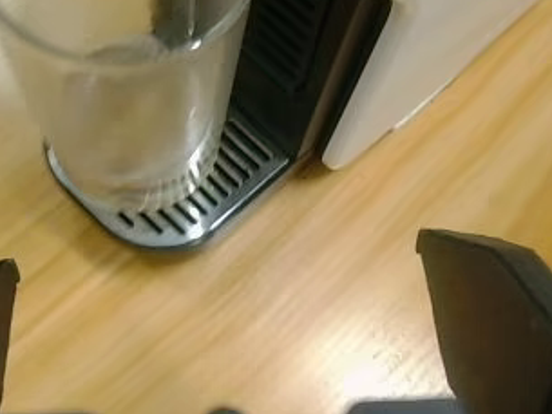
camera-nearest of point (75, 145) and point (324, 380): point (75, 145)
point (317, 127) z distance from camera: 0.21 m
camera-to-point (509, 199) distance: 0.27 m
point (276, 73) compared to point (444, 241), nearer: point (444, 241)
